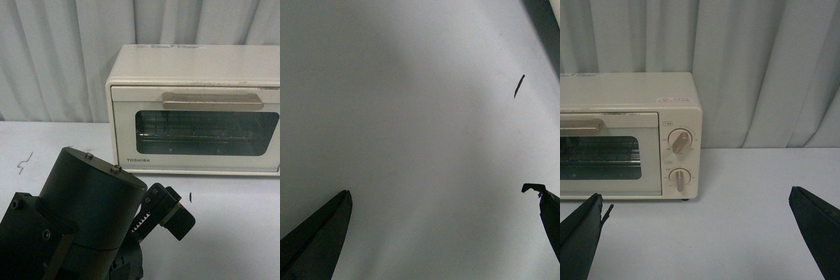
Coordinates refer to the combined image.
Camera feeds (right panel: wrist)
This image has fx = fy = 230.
### How wide must the gripper open to fit around the knobs located at (682, 141)? Roughly is fine.
4 centimetres

### How much distance separates the camera from the knobs located at (682, 141)? Roughly is fine.
35 centimetres

